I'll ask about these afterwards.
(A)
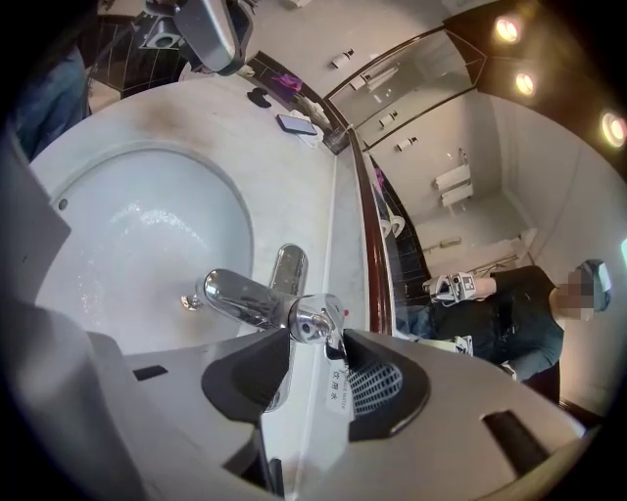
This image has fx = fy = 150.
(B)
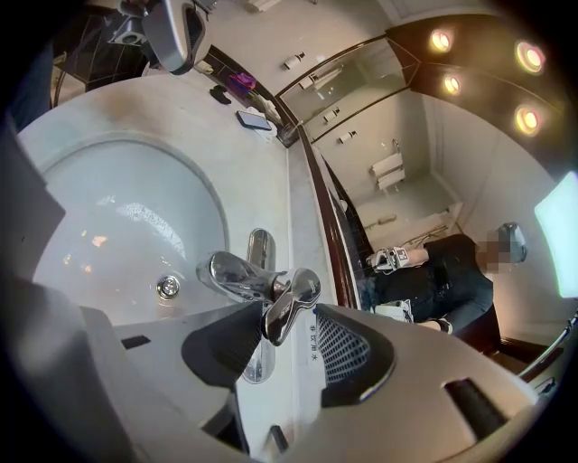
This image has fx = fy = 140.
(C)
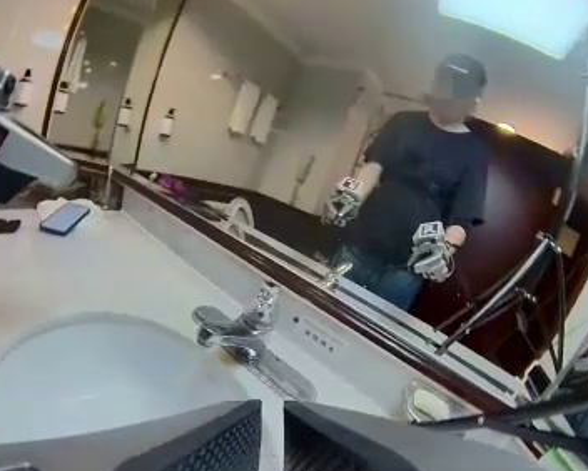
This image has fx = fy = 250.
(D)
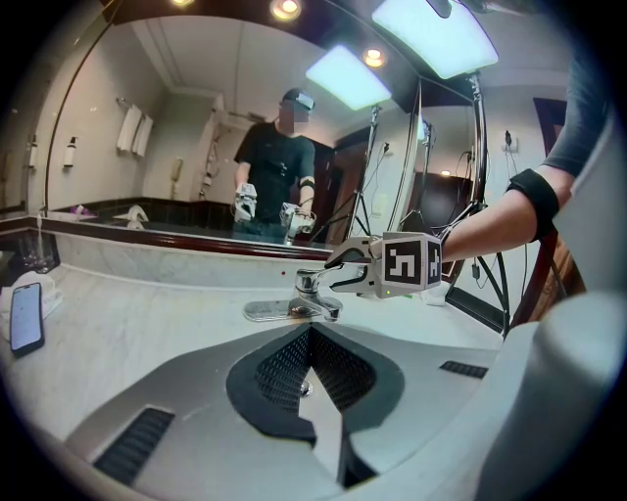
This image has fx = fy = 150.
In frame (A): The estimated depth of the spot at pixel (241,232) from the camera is 9.5 inches.
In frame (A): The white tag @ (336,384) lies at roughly 7.0 inches from the camera.
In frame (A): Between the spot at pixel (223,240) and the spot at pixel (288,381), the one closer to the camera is the spot at pixel (288,381).
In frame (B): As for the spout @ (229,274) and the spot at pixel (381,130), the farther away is the spot at pixel (381,130).
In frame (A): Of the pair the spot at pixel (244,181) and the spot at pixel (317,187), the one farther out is the spot at pixel (317,187).
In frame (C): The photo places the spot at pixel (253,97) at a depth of 65.6 inches.
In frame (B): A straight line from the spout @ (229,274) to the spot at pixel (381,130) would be 63.1 inches long.
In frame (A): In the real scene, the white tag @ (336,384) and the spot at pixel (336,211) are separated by 15.7 inches, point to point.
